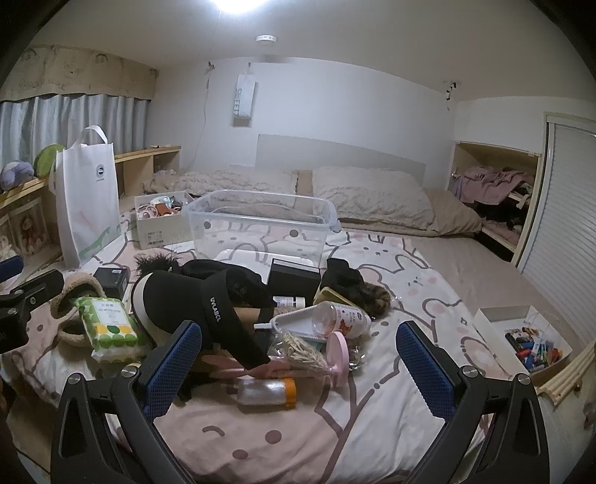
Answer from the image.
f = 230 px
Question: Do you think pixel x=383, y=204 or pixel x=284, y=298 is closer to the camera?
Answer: pixel x=284, y=298

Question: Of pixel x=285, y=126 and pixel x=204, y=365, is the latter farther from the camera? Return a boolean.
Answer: false

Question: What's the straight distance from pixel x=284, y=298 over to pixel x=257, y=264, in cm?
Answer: approx. 10.6 cm

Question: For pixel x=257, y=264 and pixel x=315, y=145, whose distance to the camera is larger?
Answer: pixel x=315, y=145

